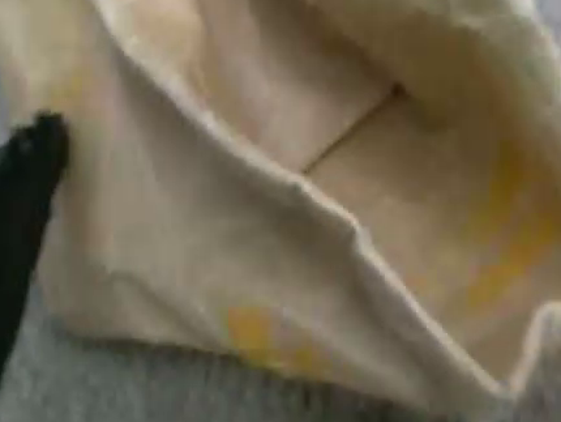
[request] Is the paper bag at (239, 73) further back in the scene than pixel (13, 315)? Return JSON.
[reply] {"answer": true}
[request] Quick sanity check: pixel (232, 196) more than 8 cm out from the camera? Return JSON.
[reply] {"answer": true}
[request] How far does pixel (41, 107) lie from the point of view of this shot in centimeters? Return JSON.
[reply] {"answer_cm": 12.4}
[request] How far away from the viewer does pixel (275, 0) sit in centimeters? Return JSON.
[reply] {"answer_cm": 13.1}
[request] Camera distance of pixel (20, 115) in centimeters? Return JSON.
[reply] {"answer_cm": 12.7}
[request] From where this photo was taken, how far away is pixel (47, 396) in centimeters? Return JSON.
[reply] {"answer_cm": 12.2}
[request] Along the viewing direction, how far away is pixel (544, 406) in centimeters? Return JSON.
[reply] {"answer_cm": 12.9}
